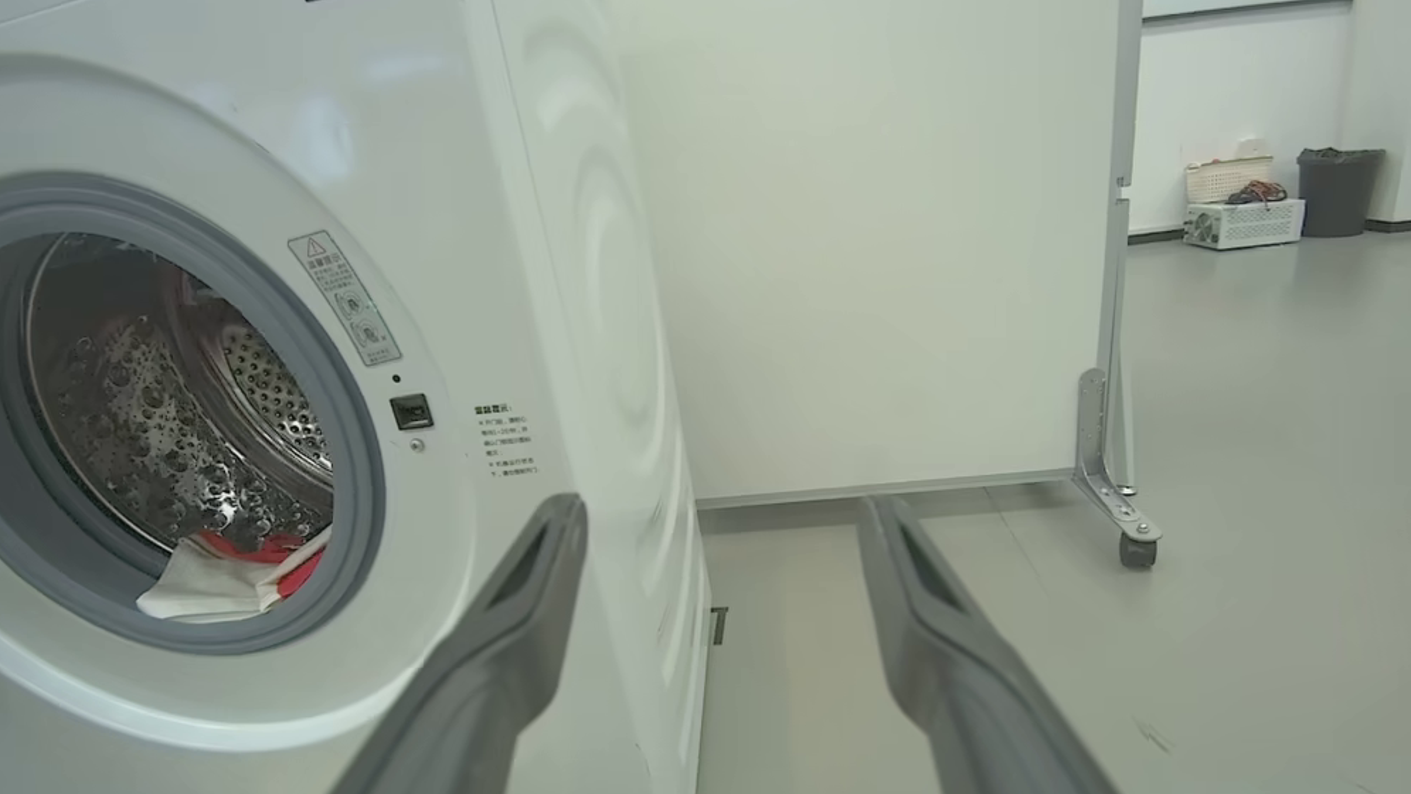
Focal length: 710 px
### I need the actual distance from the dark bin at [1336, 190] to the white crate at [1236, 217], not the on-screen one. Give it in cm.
29.6

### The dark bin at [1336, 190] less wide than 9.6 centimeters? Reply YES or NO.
NO

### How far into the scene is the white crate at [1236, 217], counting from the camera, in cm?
237.9

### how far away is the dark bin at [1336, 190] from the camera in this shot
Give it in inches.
88.7

